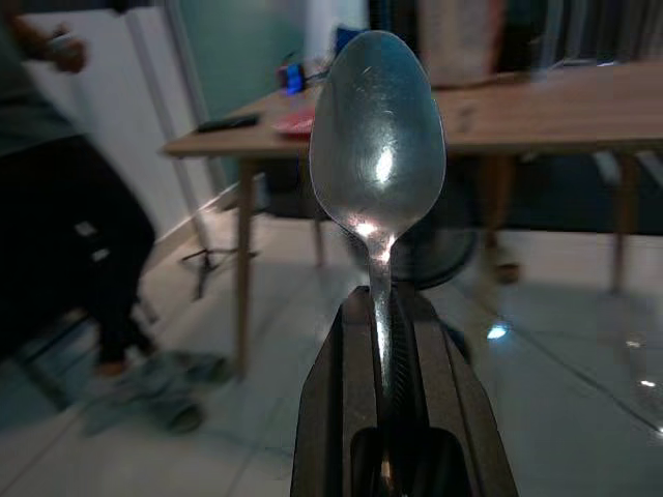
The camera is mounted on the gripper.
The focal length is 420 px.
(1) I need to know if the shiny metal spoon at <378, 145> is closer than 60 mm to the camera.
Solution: No
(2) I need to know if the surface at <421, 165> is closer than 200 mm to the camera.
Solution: Yes
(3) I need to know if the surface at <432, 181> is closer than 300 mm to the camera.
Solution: Yes
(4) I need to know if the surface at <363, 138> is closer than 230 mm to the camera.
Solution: Yes
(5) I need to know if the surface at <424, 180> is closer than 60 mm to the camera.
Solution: No
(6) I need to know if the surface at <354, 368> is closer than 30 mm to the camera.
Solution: No
